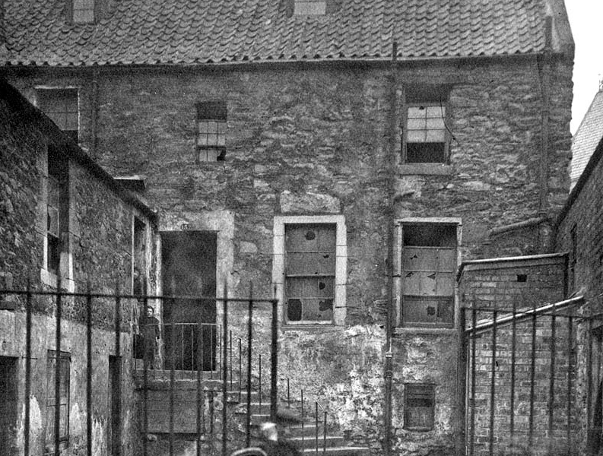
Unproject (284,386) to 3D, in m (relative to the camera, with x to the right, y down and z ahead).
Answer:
(-0.31, 2.77, 14.97)

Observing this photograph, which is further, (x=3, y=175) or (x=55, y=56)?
(x=55, y=56)

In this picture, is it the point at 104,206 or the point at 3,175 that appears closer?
the point at 3,175

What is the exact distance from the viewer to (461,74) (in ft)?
49.6

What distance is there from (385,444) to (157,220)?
18.4 feet

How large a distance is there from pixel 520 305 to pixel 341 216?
3871 mm

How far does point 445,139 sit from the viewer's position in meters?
15.4

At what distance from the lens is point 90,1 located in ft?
53.6

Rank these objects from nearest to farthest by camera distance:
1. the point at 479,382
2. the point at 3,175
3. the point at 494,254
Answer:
1. the point at 3,175
2. the point at 479,382
3. the point at 494,254

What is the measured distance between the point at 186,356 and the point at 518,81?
7.64 meters

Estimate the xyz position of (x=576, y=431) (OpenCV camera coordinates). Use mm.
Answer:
(3501, 2594, 10977)

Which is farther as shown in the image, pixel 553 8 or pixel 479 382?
pixel 553 8

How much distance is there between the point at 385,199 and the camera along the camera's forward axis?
15.2 meters

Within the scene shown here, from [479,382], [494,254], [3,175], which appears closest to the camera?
[3,175]

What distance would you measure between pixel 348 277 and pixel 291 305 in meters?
1.17

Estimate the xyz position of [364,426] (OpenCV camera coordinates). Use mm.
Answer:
(1082, 3409, 14720)

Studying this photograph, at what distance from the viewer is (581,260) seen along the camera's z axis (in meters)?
11.0

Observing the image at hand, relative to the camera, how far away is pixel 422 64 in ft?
49.7

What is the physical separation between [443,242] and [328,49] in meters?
3.98

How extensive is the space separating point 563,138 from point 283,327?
19.3ft

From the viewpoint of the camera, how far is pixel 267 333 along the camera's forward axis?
50.0 feet

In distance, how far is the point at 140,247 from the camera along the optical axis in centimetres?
1466

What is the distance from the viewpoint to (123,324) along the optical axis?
1329 cm
